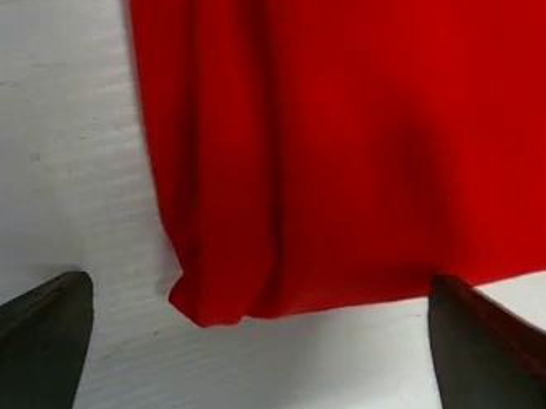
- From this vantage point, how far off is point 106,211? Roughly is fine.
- Around 15 centimetres
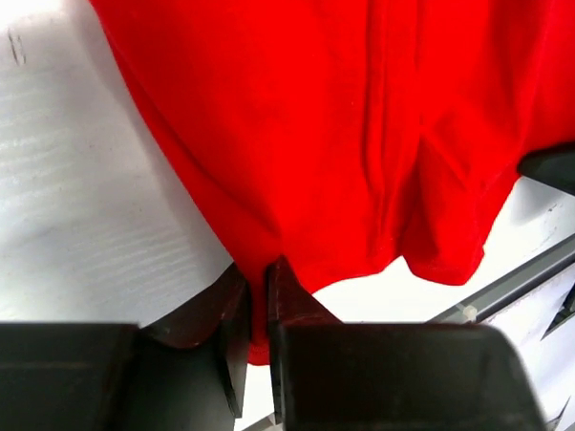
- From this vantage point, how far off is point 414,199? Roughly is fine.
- Around 18 centimetres
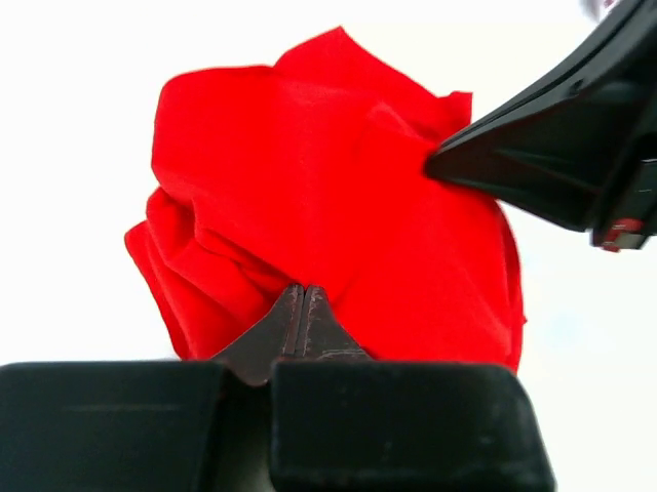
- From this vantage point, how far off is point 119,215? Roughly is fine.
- Around 24 centimetres
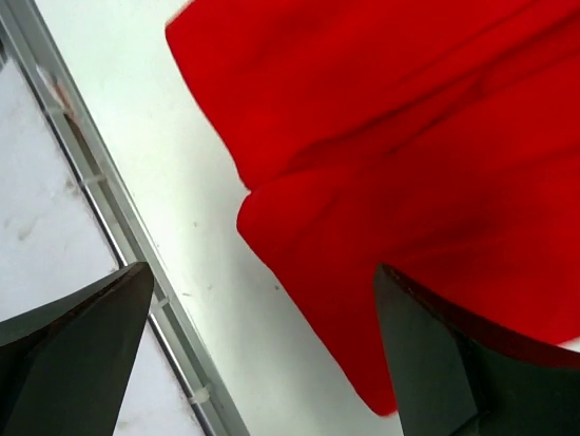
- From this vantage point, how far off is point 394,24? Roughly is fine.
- Around 17 centimetres
